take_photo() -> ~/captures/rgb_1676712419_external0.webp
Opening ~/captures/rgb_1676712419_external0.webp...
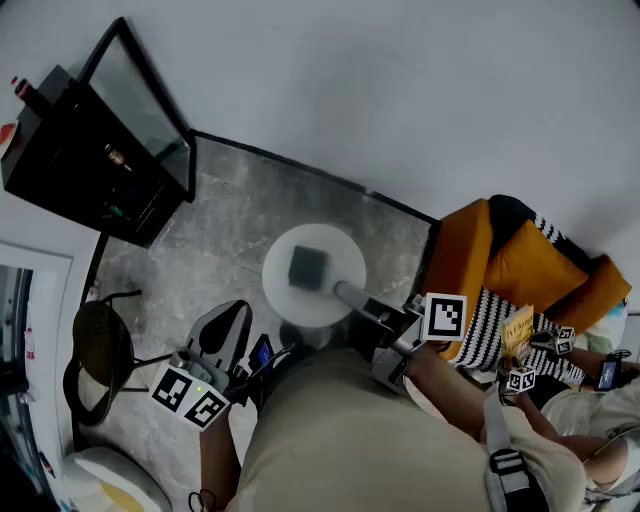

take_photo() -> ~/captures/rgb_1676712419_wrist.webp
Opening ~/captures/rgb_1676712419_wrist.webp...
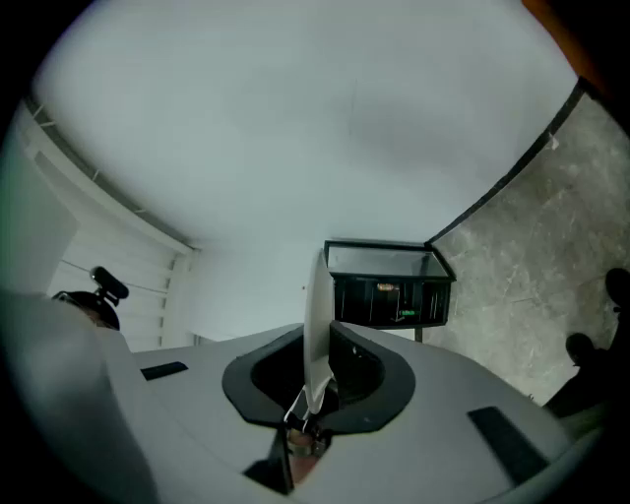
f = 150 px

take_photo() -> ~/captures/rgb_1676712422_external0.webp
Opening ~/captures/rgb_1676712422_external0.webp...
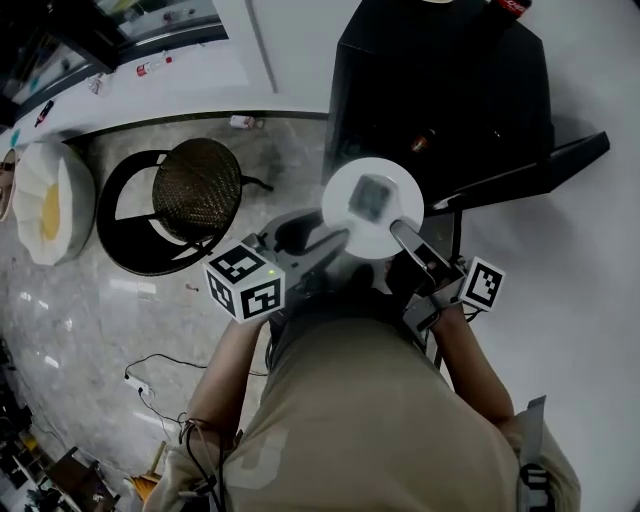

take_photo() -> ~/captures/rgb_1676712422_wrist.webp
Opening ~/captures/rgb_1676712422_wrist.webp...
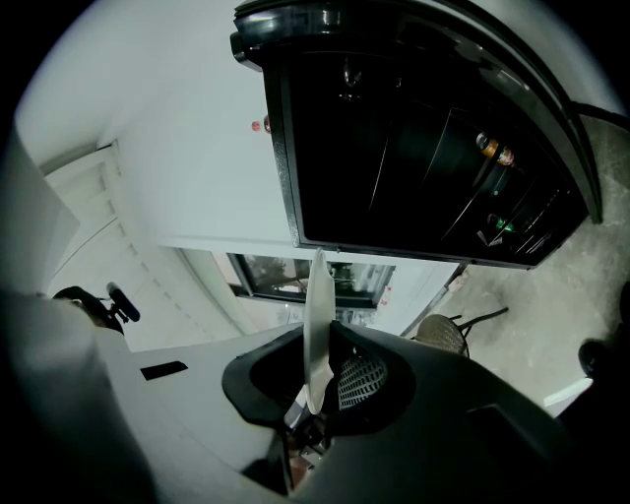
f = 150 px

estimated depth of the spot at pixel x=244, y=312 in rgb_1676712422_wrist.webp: 1.787 metres.
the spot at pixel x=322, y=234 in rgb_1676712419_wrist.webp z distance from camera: 1.158 metres.
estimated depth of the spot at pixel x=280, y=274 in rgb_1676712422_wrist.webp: 1.368 metres.
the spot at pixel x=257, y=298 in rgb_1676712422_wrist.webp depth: 1.496 metres.
